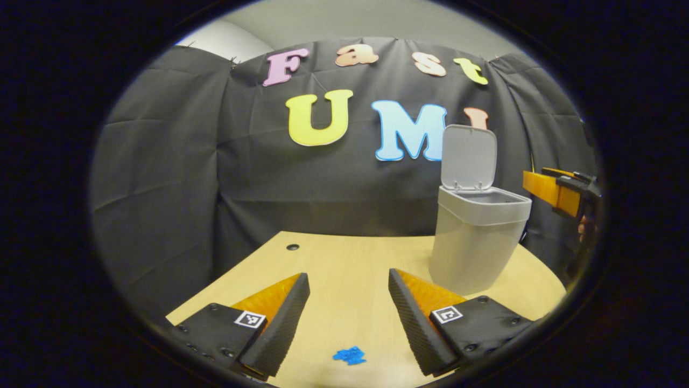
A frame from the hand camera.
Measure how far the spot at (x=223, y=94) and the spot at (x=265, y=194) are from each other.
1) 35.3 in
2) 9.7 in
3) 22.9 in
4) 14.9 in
1
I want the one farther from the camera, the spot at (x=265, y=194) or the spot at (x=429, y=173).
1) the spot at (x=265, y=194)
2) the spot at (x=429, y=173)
1
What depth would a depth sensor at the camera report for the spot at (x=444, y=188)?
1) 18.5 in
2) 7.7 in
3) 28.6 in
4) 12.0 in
1
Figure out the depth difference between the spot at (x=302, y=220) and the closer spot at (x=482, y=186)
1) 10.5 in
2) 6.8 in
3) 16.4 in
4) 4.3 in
3
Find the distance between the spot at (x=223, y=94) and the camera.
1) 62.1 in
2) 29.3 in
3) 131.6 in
2
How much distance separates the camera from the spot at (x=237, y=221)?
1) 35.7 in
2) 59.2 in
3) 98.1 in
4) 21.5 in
1
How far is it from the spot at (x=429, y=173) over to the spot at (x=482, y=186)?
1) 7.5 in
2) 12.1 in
2
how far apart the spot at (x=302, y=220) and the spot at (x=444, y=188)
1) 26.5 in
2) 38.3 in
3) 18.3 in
1
